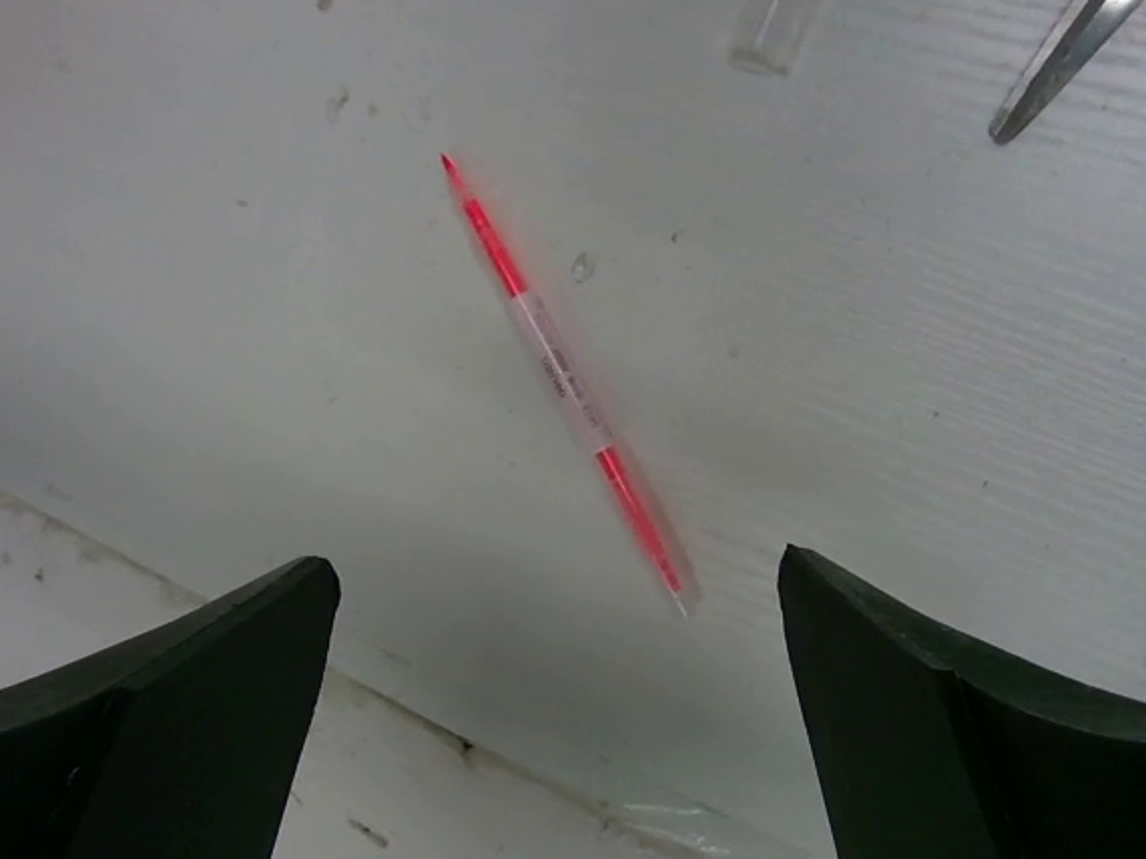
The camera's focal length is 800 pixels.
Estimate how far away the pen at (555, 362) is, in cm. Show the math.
True span: about 14.3 cm
Opposite edges: (444, 168), (693, 603)
Span in the image = sqrt((693 - 444)^2 + (603 - 168)^2) = 501 px
Distance = focal length * true span / span in the image = 800 * 14.3 / 501 = 22.8 cm
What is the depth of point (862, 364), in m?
0.200
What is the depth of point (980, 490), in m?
0.197
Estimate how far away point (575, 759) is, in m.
0.254
